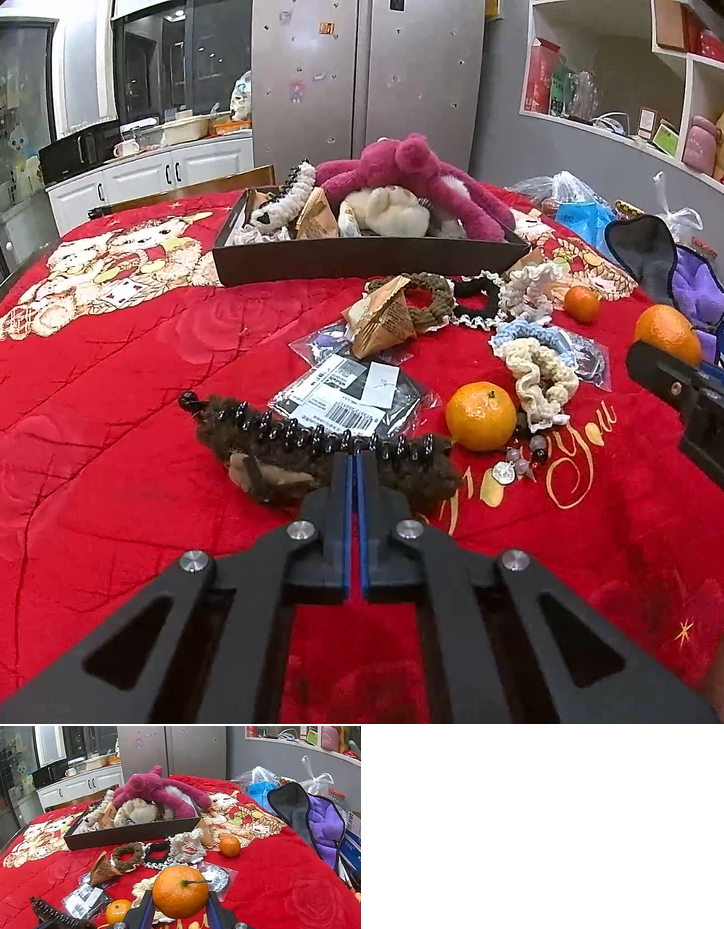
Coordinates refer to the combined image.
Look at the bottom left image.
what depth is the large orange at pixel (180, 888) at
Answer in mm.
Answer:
About 101 millimetres.
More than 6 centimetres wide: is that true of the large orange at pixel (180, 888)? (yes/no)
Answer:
No
